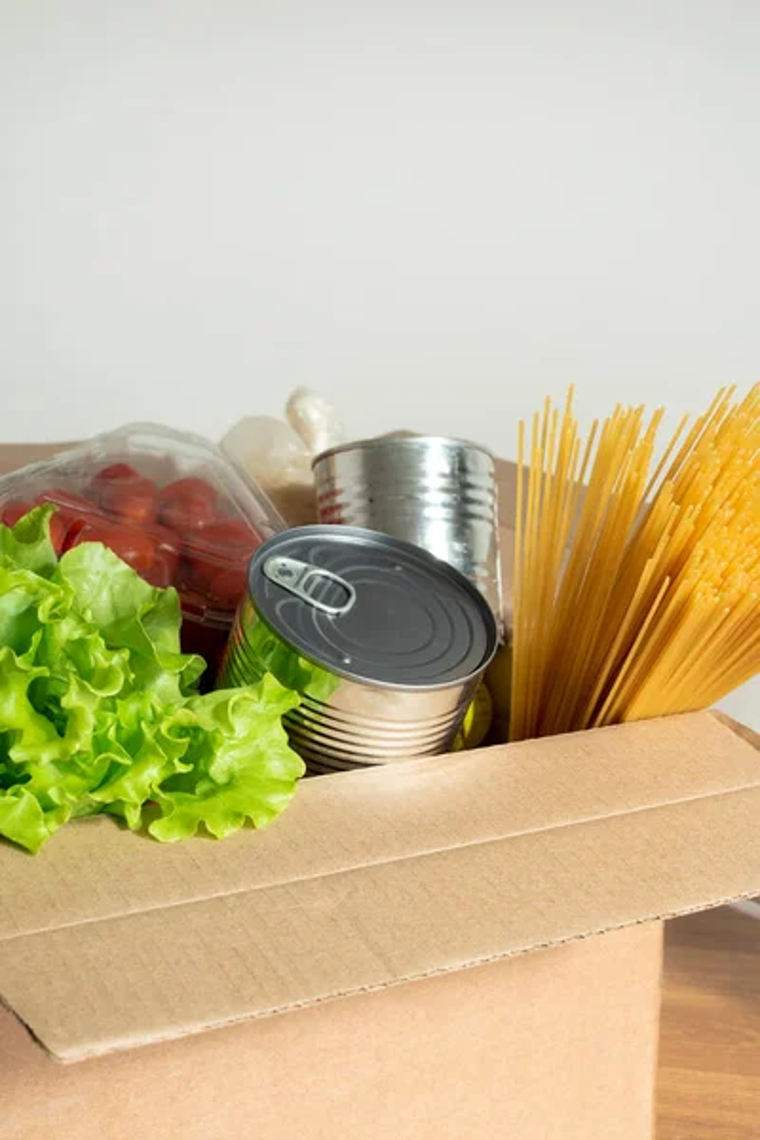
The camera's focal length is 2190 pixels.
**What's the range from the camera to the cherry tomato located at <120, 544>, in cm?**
73.0 centimeters

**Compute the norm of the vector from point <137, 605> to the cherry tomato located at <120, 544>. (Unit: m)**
0.082 meters

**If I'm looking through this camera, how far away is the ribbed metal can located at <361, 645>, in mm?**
640 millimeters

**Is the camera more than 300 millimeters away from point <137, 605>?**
Yes

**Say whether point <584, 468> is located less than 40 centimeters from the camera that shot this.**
No

